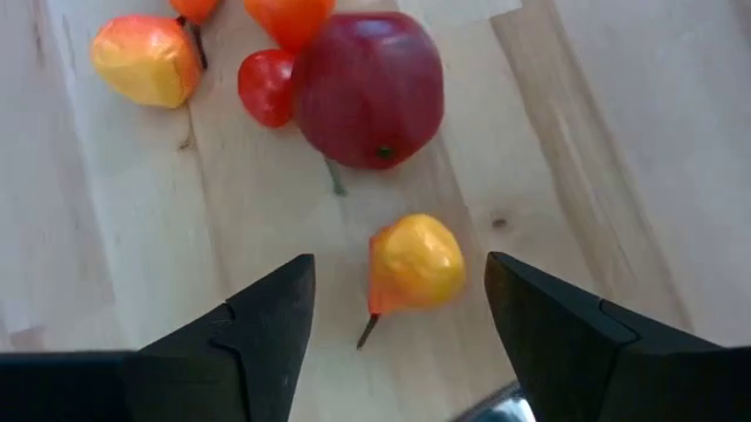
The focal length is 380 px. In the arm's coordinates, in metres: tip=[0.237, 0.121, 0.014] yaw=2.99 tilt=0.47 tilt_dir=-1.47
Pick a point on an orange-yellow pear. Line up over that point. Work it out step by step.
Orange-yellow pear: at (418, 274)
Going straight down, the gripper lands at: (410, 275)
Gap right in the image ≈ 0.002 m
Gap up in the image ≈ -0.001 m
Image right, in the arm's axes = (cos(yaw), sin(yaw)) = (cos(2.99), sin(2.99)) = (-0.989, 0.151)
Image up, in the arm's axes = (-sin(yaw), cos(yaw)) = (-0.151, -0.989)
Move = gap right × image right + gap up × image up = 0.002 × (-0.989, 0.151) + (-0.001) × (-0.151, -0.989) = (-0.002, 0.001) m
New position = tip + move = (0.237, 0.121) + (-0.002, 0.001) = (0.235, 0.122) m
Distance to move = √((-0.002)² + 0.001²) = 0.002 m
Lined up already (within 0.02 m)? 0.002 < 0.02, so yes
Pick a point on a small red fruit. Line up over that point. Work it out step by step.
Small red fruit: at (264, 75)
Going straight down, the gripper lands at: (410, 275)
Gap right in the image ≈ -0.047 m
Gap up in the image ≈ 0.062 m
Image right, in the arm's axes = (cos(yaw), sin(yaw)) = (cos(2.99), sin(2.99)) = (-0.989, 0.151)
Image up, in the arm's axes = (-sin(yaw), cos(yaw)) = (-0.151, -0.989)
Move = gap right × image right + gap up × image up = -0.047 × (-0.989, 0.151) + 0.062 × (-0.151, -0.989) = (0.037, -0.068) m
New position = tip + move = (0.237, 0.121) + (0.037, -0.068) = (0.274, 0.053) m
Distance to move = √(0.037² + (-0.068)²) = 0.077 m
Lined up already (within 0.02 m)? 0.077 ≥ 0.02, so no
